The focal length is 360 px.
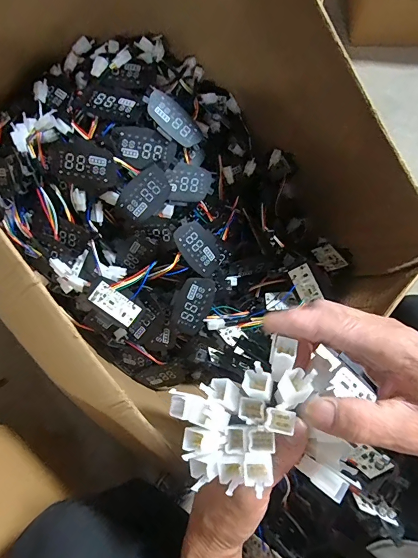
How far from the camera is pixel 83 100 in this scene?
1.980 ft

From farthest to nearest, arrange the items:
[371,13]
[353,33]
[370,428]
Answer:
[353,33], [371,13], [370,428]

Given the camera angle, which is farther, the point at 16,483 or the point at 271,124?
the point at 271,124

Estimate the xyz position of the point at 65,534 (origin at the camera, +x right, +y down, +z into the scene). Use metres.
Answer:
(-0.121, 0.216, 0.308)

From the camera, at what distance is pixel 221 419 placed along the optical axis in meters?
0.257

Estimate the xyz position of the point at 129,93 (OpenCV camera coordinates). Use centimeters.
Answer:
(-13.2, -30.5, 60.2)

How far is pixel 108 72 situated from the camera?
62.2 cm

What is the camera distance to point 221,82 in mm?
728

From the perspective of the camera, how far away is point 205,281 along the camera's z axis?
656mm

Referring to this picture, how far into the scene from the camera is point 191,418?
0.243 metres

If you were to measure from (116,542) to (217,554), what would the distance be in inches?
4.26

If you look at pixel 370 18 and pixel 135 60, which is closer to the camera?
pixel 135 60

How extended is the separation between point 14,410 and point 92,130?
0.688 m

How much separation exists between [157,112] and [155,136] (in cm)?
3.7

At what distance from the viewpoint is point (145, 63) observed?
63.3 centimetres

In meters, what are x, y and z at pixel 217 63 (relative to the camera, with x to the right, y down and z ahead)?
(0.015, -0.412, 0.698)

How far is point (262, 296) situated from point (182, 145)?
1.011 ft

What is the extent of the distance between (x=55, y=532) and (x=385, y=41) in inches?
74.10

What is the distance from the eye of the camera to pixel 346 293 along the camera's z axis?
60.8 centimetres

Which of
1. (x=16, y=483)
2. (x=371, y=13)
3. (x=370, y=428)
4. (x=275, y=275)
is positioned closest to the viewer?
(x=370, y=428)

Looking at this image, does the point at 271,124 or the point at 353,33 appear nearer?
the point at 271,124

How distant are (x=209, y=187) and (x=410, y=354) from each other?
48.4 cm

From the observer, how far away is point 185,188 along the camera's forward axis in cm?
62.5
